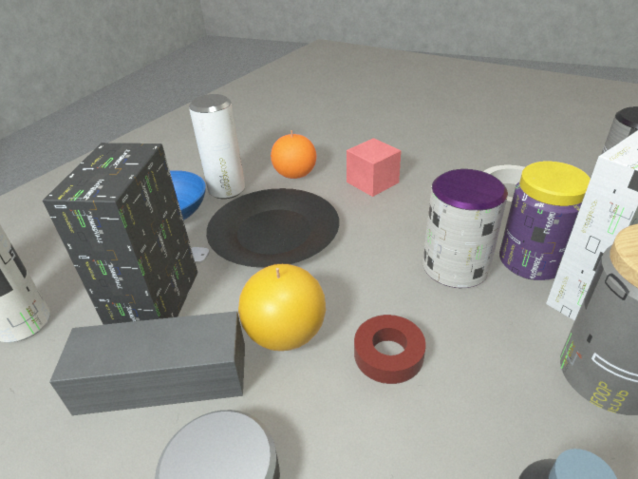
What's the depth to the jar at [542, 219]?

The jar at [542, 219] sits about 457 millimeters away.

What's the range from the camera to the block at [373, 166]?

Estimated at 624 millimeters.

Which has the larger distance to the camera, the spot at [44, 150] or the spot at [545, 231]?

I think the spot at [44, 150].

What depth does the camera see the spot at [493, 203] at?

I'd say 440 millimeters.

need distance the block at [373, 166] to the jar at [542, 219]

Roughly 236 millimeters in a straight line.

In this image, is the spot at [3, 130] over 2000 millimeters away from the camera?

Yes

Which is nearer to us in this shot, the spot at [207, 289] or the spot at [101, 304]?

Going with the spot at [101, 304].

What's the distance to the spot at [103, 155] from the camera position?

That's 431 millimeters.

